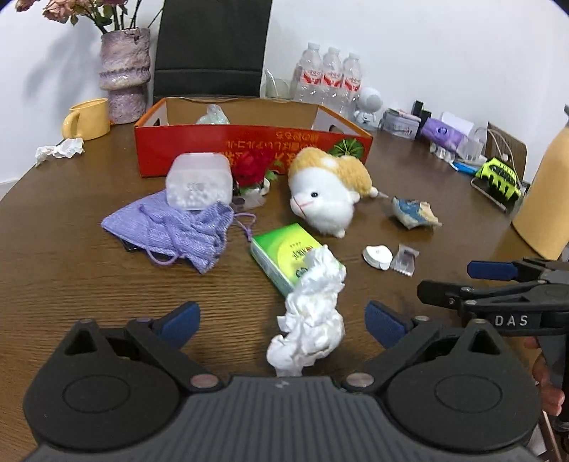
how far away is the point at <246, 225> from the camera in this shot
No need to be exact. ~263 mm
how far away is the point at <500, 213> from the camera in this shot
No need to be exact. ~435 mm
how far away is the point at <434, 170> from the camera in this shot
No need to be exact. ~547 mm
how far away is the point at <293, 172> from the camera in this shot
No need to be exact. ~289 mm
